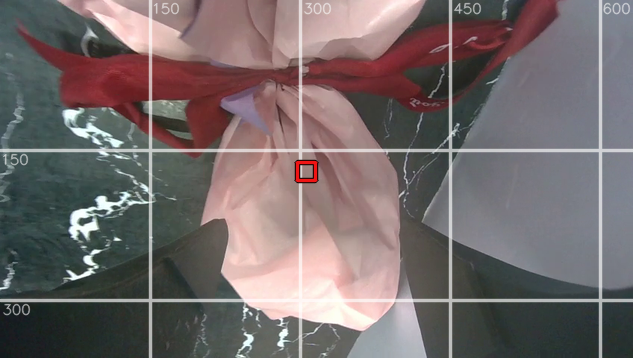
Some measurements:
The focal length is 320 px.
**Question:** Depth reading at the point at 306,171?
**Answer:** roughly 5.9 inches

